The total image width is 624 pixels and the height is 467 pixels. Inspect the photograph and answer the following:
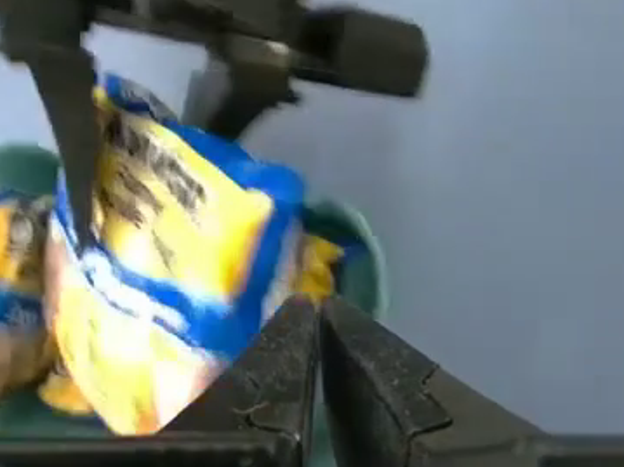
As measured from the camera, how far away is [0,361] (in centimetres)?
23.2

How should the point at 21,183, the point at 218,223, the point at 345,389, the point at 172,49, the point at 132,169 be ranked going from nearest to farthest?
the point at 345,389 → the point at 218,223 → the point at 132,169 → the point at 21,183 → the point at 172,49

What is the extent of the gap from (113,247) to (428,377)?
0.154 meters

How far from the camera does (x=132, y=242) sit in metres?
0.193

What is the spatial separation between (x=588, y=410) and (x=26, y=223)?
0.882 ft

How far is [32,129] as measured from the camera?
0.324m

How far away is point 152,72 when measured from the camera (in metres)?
0.308

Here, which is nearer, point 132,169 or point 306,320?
point 306,320

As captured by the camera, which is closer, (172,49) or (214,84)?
(214,84)

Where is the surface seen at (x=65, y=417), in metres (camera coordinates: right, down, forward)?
(-0.123, 0.092, 0.272)

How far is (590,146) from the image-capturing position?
27.1 centimetres

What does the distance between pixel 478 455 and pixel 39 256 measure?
230 mm

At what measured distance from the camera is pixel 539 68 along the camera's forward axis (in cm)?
27.3

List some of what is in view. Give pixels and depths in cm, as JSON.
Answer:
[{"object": "yellow-blue noodle packet", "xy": [167, 242], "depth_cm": 18.2}]

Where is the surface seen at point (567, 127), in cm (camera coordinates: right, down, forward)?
(11.9, -5.0, 27.2)

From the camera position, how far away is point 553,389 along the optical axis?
0.279m

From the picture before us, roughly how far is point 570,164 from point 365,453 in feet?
0.773

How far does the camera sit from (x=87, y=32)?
0.172 m
